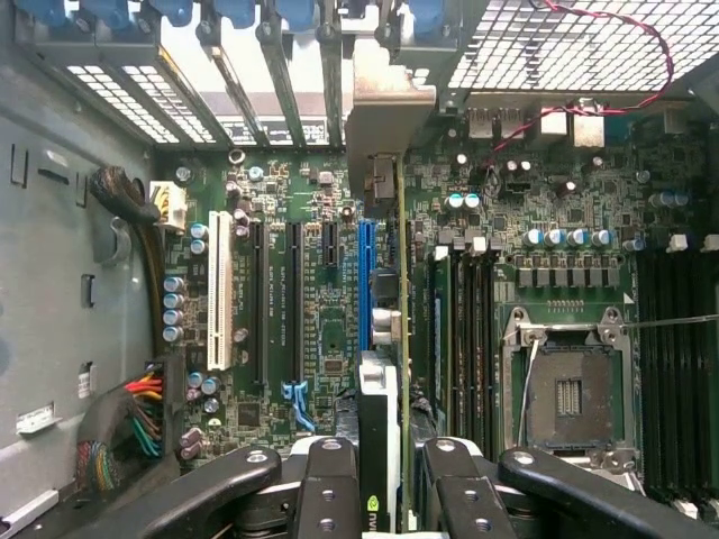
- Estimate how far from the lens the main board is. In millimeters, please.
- Looks like 252 mm.
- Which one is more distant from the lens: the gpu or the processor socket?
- The processor socket is the more distant one.
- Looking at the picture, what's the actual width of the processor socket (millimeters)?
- That'd be about 79 mm.
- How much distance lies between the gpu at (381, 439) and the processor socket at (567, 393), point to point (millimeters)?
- Estimated: 176 mm.
